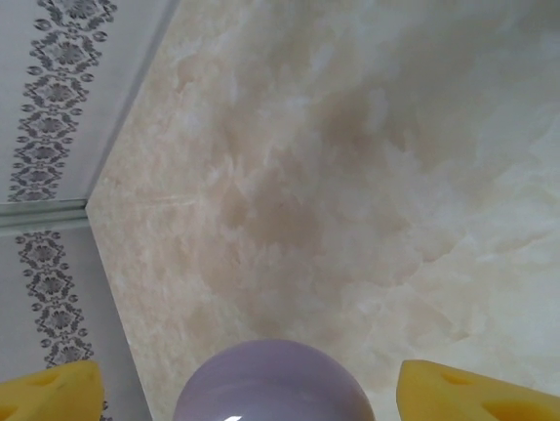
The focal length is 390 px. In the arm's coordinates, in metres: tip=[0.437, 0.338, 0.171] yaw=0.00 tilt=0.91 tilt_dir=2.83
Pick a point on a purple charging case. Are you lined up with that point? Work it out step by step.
Purple charging case: at (274, 406)
Spot straight below the gripper: (250, 379)
Error right in the image ≈ 0.007 m
Error up in the image ≈ -0.004 m
Image right, in the arm's axes = (cos(yaw), sin(yaw)) = (cos(0.00), sin(0.00)) = (1.000, 0.000)
Image up, in the arm's axes = (-sin(yaw), cos(yaw)) = (0.000, 1.000)
Move = error right × image right + error up × image up = 0.007 × (1.000, 0.000) + (-0.004) × (0.000, 1.000) = (0.007, -0.004) m
Goal = tip + move = (0.437, 0.338) + (0.007, -0.004) = (0.444, 0.334) m
Distance to move = √(0.007² + (-0.004)²) = 0.008 m
Lined up (within 0.02 m)? 0.008 < 0.02, so yes
